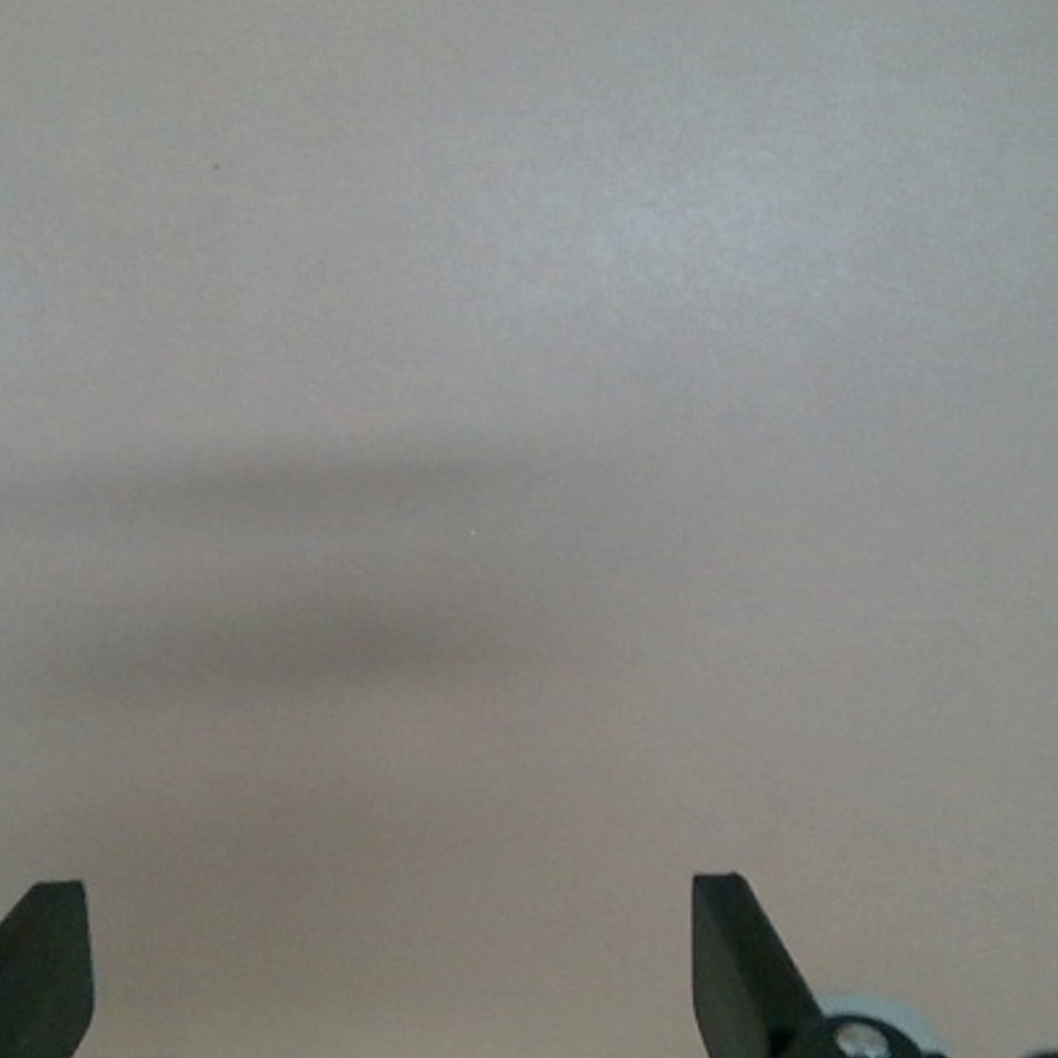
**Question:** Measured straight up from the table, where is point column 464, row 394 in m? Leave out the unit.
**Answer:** 0.000

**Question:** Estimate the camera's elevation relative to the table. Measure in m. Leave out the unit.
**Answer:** 0.570

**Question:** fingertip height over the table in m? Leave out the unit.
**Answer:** 0.421

